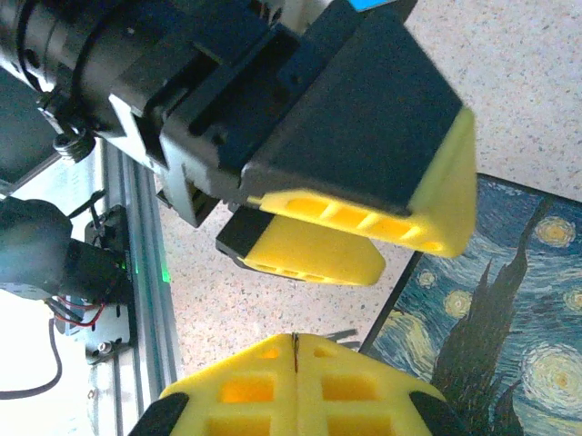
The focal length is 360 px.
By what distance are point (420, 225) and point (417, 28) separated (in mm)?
389

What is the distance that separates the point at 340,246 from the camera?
6.52 inches

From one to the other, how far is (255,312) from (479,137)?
0.855ft

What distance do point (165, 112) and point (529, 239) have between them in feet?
0.638

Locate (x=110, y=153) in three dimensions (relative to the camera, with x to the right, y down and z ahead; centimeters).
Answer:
(-28.9, -10.8, 56.2)

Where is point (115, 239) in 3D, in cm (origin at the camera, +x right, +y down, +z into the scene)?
(-23.1, 2.3, 46.2)

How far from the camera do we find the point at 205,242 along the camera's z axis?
404 millimetres

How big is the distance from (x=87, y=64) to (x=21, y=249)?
11.48 inches

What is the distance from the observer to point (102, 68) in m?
0.110

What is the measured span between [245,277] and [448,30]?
33.5cm

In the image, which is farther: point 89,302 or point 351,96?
point 89,302

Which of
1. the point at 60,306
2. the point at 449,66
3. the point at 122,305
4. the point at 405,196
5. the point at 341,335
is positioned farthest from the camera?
the point at 60,306

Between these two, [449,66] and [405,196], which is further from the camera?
[449,66]

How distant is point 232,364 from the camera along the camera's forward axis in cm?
7.3

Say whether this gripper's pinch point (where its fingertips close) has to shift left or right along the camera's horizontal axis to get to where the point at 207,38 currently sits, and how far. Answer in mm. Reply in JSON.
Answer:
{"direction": "left", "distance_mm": 22}

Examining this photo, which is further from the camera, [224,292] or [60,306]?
[60,306]

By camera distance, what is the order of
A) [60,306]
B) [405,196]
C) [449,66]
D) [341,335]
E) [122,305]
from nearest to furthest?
[405,196]
[341,335]
[449,66]
[122,305]
[60,306]

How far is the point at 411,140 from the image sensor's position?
0.082 m

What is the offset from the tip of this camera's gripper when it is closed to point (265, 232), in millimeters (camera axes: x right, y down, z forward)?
(-13, -30, 71)

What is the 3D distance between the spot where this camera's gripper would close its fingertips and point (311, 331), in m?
0.228

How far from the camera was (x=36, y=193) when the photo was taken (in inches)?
24.43

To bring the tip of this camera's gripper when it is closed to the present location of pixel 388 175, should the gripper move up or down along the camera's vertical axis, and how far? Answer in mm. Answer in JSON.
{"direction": "up", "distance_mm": 45}

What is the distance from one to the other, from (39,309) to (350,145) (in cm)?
57.0

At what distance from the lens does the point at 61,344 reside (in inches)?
17.50

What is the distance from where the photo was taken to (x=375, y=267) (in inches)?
6.49

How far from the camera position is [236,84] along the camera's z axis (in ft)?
0.279

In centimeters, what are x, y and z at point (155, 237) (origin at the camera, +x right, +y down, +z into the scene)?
(-17.2, 2.0, 44.4)
